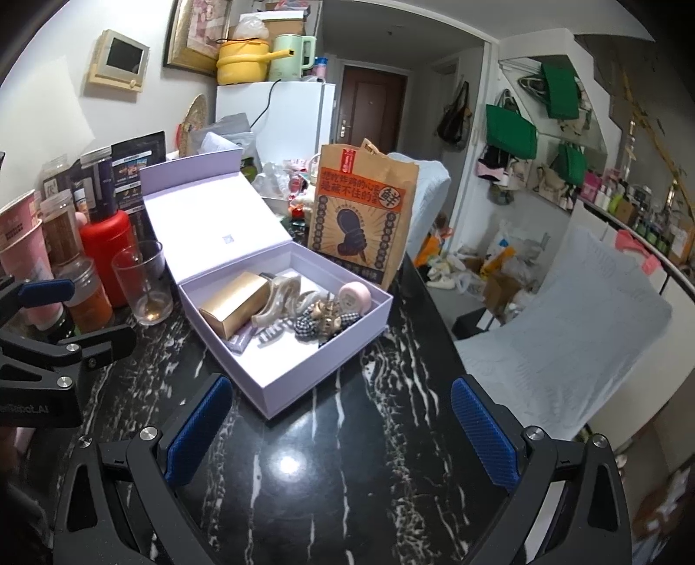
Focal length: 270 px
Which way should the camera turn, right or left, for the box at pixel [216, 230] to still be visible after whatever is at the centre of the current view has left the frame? left
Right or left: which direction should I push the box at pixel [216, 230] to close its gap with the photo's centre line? right
